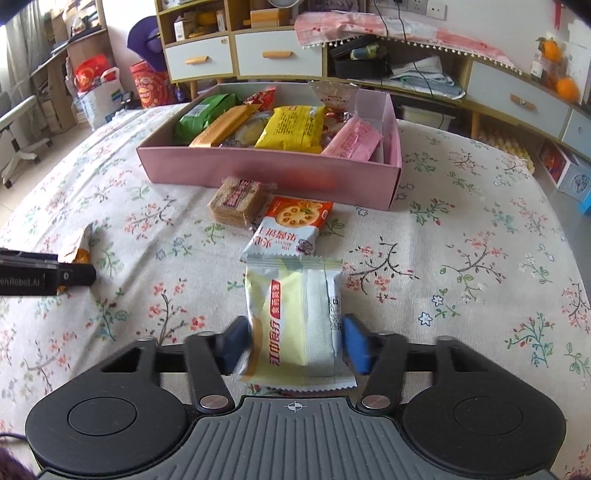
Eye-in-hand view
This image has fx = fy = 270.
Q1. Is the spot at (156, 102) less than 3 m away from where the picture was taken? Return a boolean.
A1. true

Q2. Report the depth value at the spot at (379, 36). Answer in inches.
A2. approx. 28.2 in

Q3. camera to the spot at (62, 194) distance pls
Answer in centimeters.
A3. approx. 28.4 cm

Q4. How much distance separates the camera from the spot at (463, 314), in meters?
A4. approx. 0.162 m

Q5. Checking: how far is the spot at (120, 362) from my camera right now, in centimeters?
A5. approx. 6.9 cm

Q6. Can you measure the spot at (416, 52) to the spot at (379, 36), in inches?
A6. approx. 7.1 in

